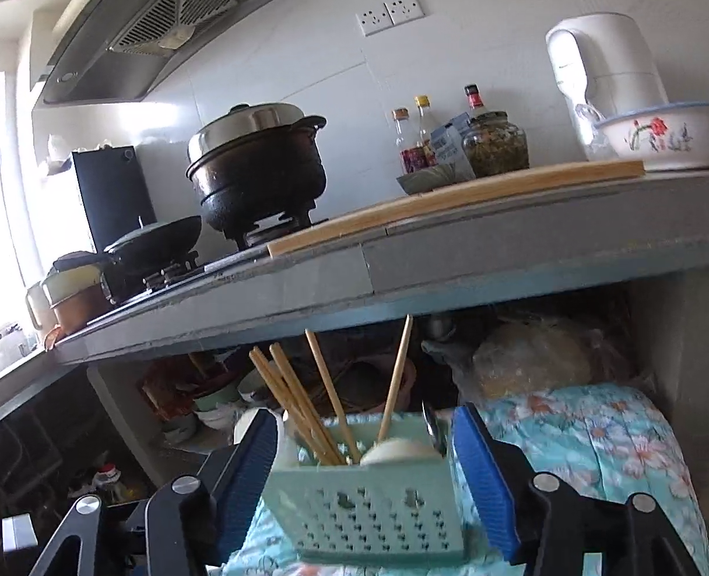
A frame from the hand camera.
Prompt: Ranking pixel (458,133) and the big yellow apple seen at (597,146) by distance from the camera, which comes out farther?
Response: Not in view.

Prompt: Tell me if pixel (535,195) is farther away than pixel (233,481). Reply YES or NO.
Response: YES.

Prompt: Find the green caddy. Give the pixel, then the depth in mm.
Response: (372,509), 257 millimeters

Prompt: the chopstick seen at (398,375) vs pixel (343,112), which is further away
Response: Pixel (343,112).

